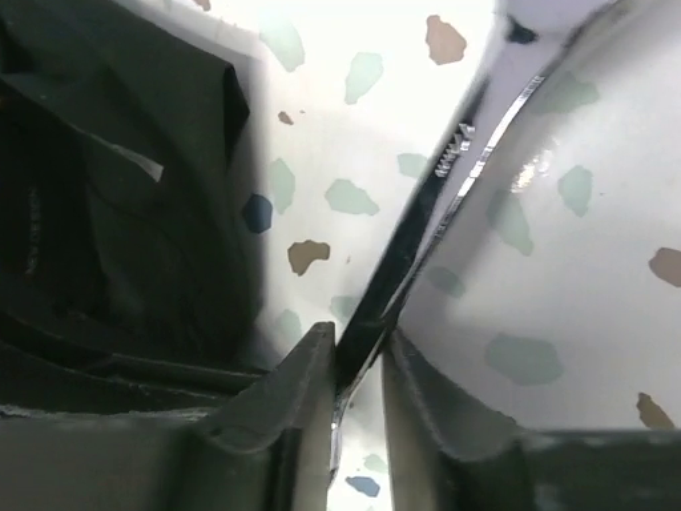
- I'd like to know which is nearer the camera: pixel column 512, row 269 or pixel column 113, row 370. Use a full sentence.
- Of pixel column 512, row 269 and pixel column 113, row 370, the lower depth value goes to pixel column 512, row 269.
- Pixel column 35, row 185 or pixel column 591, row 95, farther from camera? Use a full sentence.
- Comparing pixel column 35, row 185 with pixel column 591, row 95, the object at greater depth is pixel column 35, row 185.
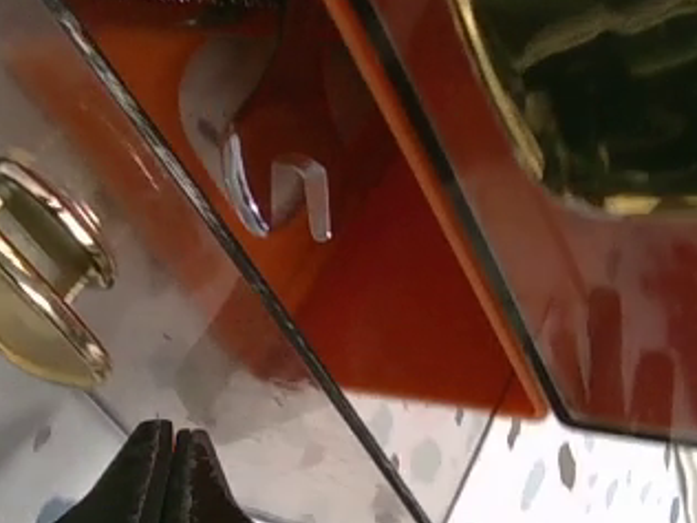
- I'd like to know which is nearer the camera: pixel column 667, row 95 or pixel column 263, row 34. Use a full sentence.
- Of pixel column 667, row 95 and pixel column 263, row 34, the lower depth value goes to pixel column 667, row 95.
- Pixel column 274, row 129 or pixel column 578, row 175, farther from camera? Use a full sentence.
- Comparing pixel column 274, row 129 with pixel column 578, row 175, the object at greater depth is pixel column 274, row 129.
